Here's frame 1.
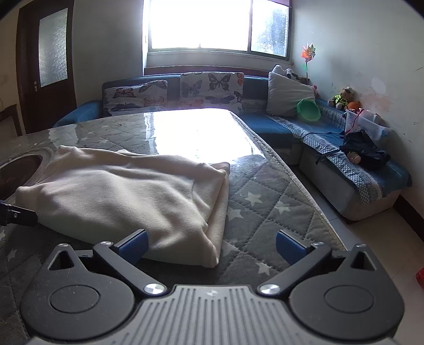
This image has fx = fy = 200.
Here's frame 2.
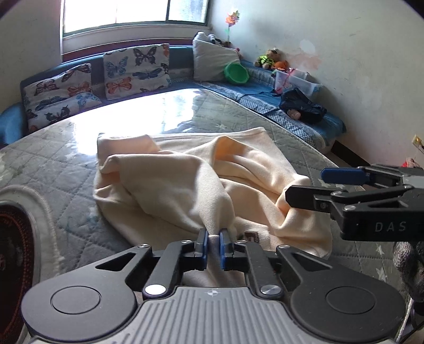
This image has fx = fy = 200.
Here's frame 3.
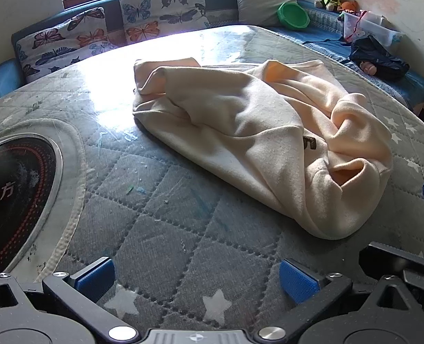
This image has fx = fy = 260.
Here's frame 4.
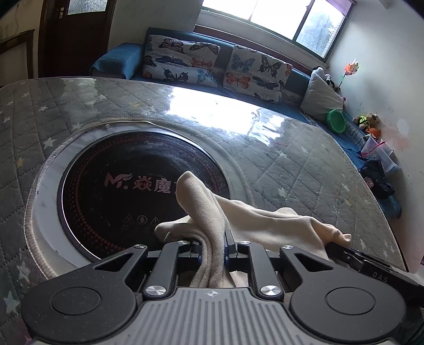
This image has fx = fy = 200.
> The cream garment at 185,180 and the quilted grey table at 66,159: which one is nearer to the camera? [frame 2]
the cream garment
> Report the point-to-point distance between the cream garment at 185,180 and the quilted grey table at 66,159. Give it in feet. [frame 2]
about 0.7 feet
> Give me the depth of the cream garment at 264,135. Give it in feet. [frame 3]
about 0.7 feet
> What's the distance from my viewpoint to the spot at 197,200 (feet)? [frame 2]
about 0.6 feet
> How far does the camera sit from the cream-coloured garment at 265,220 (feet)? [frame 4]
about 0.6 feet
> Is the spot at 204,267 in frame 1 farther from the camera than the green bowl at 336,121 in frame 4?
no
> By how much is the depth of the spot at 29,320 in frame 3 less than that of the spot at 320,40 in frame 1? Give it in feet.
5.3 feet
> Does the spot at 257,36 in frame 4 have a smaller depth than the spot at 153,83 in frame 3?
no
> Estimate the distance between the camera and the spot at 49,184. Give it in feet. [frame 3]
about 0.7 feet
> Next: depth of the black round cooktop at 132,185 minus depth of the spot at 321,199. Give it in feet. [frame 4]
about -0.3 feet
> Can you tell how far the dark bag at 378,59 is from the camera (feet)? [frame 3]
about 3.8 feet
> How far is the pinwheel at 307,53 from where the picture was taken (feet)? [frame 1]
about 5.6 feet
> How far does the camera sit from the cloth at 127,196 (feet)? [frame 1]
about 0.6 feet
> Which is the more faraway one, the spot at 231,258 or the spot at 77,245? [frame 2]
the spot at 77,245
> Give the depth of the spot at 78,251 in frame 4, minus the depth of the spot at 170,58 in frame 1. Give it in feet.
-6.3 feet
